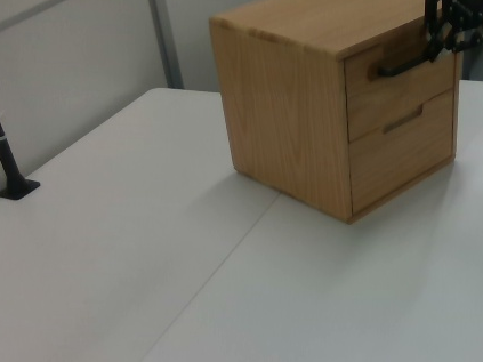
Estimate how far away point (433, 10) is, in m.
1.21
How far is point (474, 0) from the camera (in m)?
1.12
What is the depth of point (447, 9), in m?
1.17
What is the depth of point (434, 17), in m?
1.22
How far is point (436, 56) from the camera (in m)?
1.24
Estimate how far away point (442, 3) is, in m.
1.18
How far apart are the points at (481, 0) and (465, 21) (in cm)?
5.4
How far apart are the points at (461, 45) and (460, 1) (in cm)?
8.3
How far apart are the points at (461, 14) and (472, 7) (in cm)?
3.8
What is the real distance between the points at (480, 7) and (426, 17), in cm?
10.8
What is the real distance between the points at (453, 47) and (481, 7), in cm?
9.0
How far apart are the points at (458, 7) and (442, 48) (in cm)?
8.0
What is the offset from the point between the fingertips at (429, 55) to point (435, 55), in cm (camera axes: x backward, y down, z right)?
1.9, 0.6, 0.8
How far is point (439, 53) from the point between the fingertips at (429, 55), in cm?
2.4
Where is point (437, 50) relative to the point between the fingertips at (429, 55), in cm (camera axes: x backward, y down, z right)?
2.6, 0.0, 1.1
